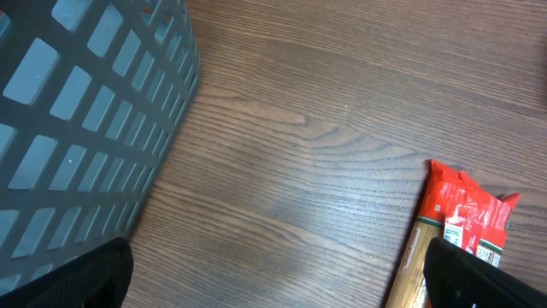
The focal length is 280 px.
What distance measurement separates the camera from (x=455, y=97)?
328 mm

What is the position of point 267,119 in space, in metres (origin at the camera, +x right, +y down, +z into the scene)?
(-0.009, -0.042, 0.327)

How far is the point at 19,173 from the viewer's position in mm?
121

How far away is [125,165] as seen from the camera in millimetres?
211

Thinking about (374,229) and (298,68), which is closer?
(374,229)

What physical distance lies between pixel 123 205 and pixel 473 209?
0.324 meters

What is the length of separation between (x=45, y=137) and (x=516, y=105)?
1.448 ft

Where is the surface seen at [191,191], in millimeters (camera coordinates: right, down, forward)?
(-94, 40, 313)

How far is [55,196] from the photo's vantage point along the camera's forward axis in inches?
5.87

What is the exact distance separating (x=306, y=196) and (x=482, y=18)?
31.7cm

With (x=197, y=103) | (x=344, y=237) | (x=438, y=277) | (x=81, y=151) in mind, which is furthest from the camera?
(x=197, y=103)

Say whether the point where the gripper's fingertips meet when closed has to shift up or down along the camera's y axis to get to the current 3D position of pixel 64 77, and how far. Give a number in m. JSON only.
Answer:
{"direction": "up", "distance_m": 0.069}

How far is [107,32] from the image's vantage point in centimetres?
14.0

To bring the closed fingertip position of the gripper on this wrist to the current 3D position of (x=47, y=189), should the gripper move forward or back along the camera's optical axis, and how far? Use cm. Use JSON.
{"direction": "forward", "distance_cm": 4.6}

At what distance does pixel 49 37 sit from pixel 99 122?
0.193 ft

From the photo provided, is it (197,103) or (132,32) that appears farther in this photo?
(197,103)

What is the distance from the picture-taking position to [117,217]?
0.233 metres

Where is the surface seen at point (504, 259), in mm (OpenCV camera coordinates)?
(245, 111, 293)

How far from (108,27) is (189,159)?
7.63 inches

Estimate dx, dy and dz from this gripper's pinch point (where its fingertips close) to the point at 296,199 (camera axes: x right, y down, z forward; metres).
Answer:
(0.024, 0.016, 0.214)

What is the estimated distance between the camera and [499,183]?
1.011ft

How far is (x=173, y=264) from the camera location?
0.300 metres

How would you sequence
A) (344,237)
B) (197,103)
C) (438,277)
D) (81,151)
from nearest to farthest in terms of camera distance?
(438,277), (81,151), (344,237), (197,103)

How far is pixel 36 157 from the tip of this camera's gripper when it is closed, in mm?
118

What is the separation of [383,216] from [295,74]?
193mm

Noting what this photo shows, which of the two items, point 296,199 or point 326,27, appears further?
point 326,27

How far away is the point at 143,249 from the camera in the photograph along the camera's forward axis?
30.3 centimetres
